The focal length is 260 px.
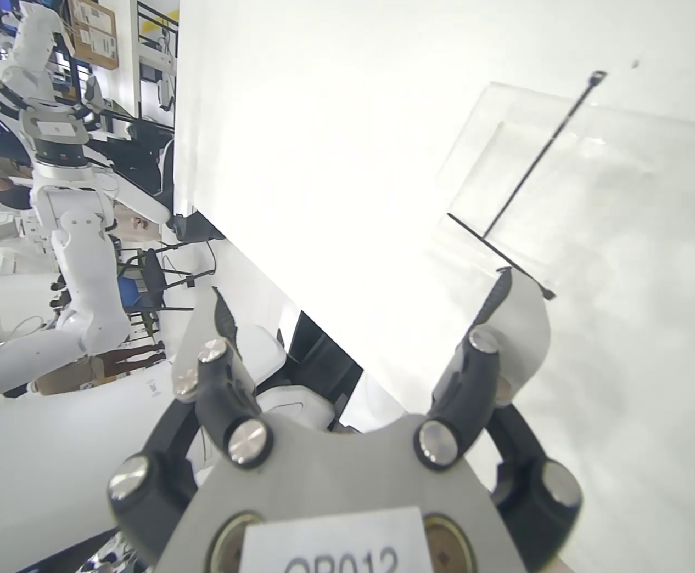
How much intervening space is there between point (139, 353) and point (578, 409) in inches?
203.86

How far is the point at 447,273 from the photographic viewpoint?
0.206 metres

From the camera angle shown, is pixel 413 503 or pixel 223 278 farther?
pixel 223 278

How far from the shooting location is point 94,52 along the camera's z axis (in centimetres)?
114.2

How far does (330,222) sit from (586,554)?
0.334m

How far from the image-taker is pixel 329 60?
253mm

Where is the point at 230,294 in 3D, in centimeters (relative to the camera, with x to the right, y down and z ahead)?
(-105.6, 6.6, 229.0)

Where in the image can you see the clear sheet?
[600,177]

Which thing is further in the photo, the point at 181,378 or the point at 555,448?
the point at 555,448

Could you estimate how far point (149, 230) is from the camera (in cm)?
246.8

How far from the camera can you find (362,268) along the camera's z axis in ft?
0.866

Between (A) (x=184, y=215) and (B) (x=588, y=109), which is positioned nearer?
(B) (x=588, y=109)

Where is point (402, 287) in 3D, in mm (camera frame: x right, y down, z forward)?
(53, 0, 236)

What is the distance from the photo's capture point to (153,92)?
244.4 centimetres

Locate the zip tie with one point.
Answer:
[531,169]

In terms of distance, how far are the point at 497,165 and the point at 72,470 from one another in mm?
582

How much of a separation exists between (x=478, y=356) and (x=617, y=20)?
20.3 cm

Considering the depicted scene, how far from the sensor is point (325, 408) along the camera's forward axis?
810mm

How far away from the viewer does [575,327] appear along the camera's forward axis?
0.156 m
